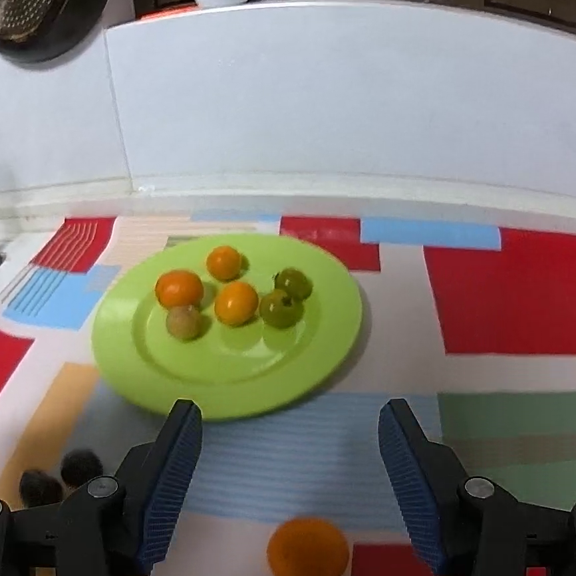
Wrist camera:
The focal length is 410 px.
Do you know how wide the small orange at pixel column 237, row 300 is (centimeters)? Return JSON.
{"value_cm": 3.5}

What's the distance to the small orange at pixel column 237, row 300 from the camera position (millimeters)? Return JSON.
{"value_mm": 314}

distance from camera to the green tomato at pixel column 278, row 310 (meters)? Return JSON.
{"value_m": 0.312}

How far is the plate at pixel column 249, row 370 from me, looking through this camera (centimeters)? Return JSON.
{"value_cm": 29.0}

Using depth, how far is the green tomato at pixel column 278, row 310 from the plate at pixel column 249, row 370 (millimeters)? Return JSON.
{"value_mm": 52}

